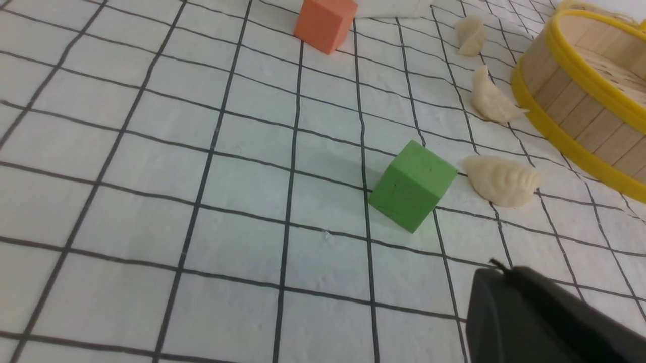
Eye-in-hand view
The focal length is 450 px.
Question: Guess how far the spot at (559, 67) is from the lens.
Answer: Around 405 mm.

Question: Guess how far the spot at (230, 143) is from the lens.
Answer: Around 277 mm.

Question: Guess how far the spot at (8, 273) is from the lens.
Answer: Around 186 mm.

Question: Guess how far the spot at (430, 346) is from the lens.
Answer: Around 230 mm.

